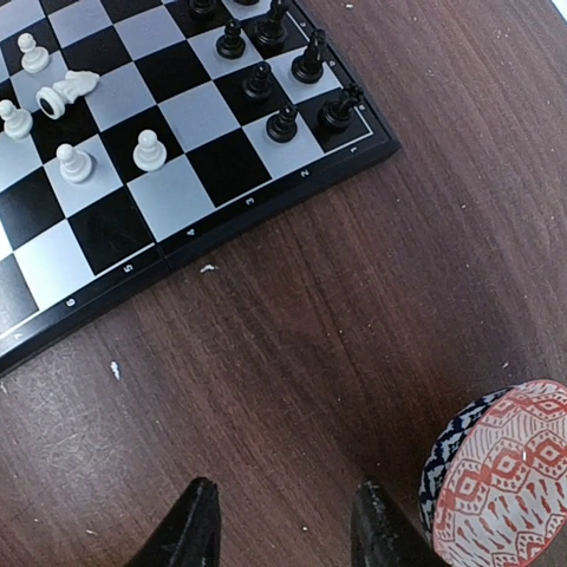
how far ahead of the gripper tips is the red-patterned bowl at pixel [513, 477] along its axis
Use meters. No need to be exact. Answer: 0.08 m
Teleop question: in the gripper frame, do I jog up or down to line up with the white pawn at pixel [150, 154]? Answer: up
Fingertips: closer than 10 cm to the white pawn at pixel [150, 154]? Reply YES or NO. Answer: NO
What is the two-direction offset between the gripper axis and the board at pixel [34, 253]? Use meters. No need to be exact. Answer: 0.12 m to the left, 0.03 m up
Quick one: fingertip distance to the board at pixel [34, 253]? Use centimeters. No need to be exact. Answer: 15 cm
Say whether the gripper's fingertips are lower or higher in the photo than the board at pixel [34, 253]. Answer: lower
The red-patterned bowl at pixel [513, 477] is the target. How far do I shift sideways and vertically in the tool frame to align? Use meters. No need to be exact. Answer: 0.15 m to the right, 0.11 m down
